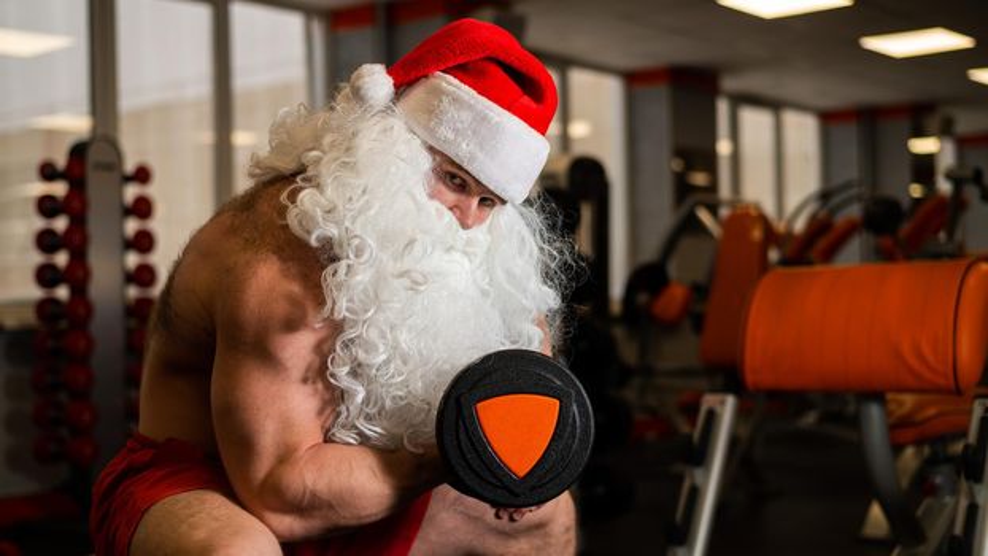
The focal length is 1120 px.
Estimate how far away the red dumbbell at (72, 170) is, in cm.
381.2
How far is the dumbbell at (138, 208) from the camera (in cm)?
400.0
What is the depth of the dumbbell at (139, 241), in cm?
403.5
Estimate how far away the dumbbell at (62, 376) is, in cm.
382.4
